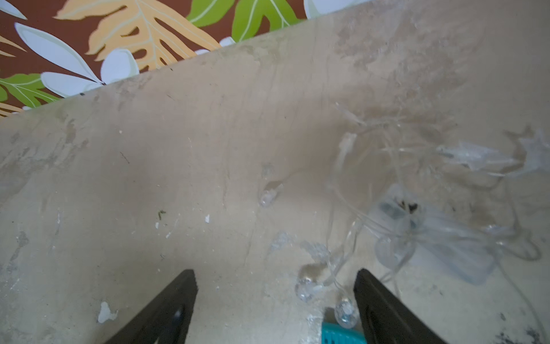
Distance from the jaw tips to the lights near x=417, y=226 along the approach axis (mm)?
62
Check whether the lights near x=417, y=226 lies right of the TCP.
yes
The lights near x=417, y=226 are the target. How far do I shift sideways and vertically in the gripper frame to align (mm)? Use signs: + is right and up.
(117, -21)
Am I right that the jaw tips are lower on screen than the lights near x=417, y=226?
yes
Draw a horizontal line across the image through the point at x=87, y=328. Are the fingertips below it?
no
